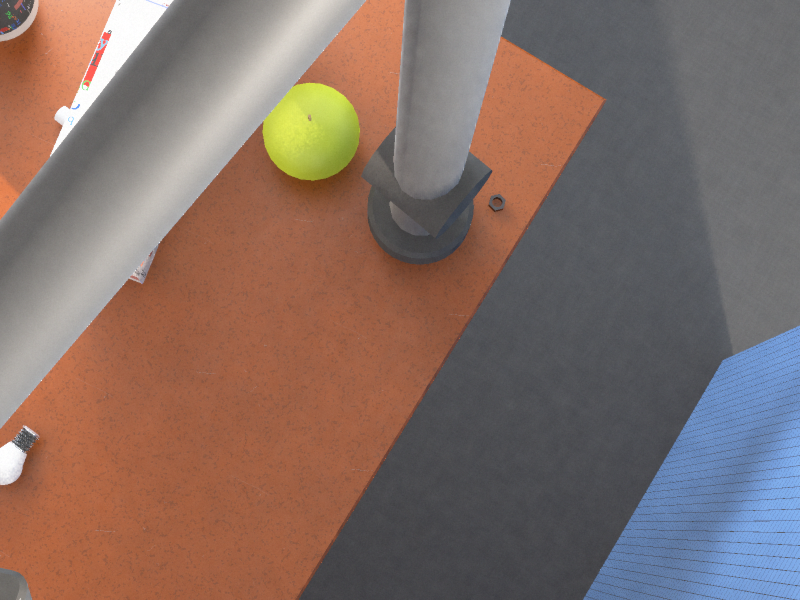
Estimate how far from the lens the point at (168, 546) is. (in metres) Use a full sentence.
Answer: The distance between the camera and the point at (168, 546) comes out to 1.17 meters.
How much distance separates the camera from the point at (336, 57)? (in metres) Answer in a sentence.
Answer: The point at (336, 57) appears at a camera distance of 1.23 meters.
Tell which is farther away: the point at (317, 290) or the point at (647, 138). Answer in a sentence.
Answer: Looking at the point at (317, 290) and the point at (647, 138), the one further back is the point at (647, 138).
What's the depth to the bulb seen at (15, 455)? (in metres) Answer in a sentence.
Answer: The estimated depth of the bulb seen at (15, 455) from the camera is 1.15 meters.
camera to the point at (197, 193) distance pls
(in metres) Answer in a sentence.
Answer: The camera sees the point at (197, 193) at a depth of 0.52 meters.
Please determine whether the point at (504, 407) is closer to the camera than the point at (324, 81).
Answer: No.
